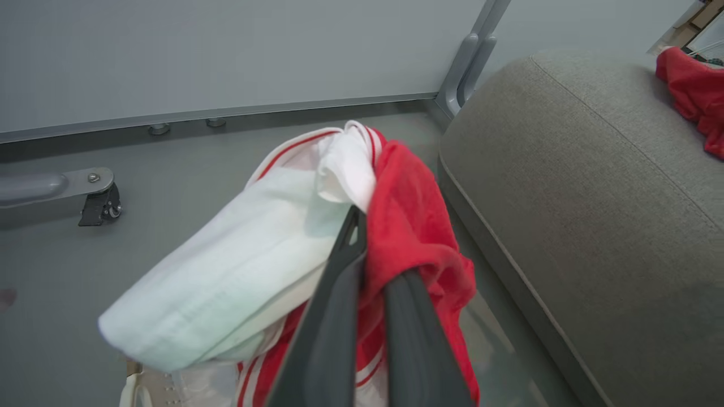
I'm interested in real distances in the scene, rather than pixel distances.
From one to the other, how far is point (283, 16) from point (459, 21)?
379 mm

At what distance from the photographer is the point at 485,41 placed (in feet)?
2.164

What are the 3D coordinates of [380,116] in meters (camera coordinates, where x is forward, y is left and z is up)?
(0.753, -0.047, 0.212)

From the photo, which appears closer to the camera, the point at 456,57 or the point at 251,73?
the point at 251,73

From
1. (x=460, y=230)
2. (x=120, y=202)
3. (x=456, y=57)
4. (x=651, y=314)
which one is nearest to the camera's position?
(x=651, y=314)

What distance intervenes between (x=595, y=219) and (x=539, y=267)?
105 millimetres

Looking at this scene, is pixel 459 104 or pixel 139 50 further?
pixel 459 104

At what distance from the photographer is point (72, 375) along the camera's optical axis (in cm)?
30.9

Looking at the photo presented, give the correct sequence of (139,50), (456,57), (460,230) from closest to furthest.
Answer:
(139,50) < (460,230) < (456,57)

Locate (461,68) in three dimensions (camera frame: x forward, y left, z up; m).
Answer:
(0.689, -0.245, 0.314)

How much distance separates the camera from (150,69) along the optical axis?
0.412 metres

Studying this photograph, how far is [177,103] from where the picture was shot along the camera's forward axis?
1.552ft

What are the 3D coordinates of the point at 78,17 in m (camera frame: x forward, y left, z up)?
(0.323, 0.361, 0.225)

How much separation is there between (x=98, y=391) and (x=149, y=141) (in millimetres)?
422

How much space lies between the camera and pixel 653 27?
0.926 m

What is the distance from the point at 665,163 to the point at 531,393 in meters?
0.388

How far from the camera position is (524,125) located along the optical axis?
374 mm

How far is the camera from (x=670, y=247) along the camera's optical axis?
26.6 centimetres

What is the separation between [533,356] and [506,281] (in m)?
0.144

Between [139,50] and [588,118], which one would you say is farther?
[139,50]

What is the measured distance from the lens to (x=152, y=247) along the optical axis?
420 millimetres

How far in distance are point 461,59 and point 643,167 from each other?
19.22 inches

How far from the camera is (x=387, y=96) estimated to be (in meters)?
0.683
